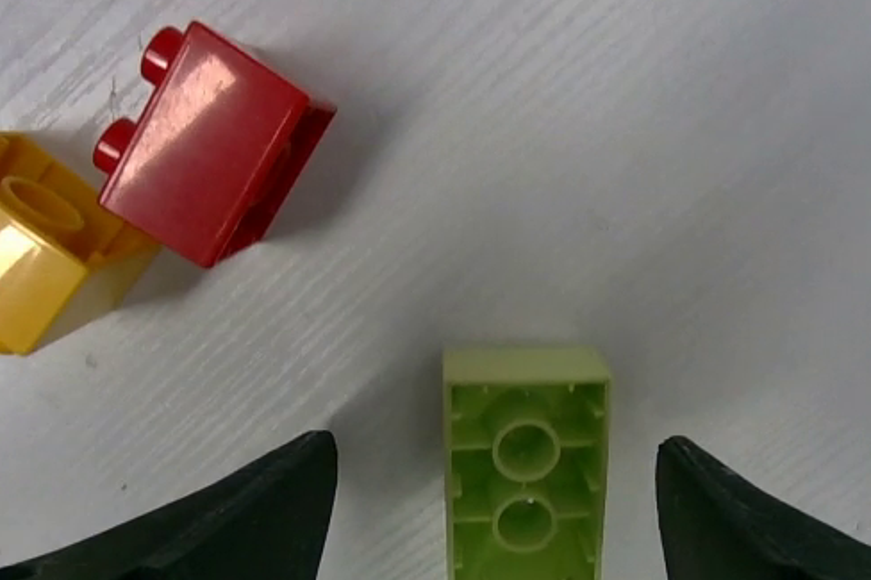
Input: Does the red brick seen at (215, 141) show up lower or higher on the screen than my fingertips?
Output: Higher
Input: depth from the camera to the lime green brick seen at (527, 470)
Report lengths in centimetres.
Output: 13.6
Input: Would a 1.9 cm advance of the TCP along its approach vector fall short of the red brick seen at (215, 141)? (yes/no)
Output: No
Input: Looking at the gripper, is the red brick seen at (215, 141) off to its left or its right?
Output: left
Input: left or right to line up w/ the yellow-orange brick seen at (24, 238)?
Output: left
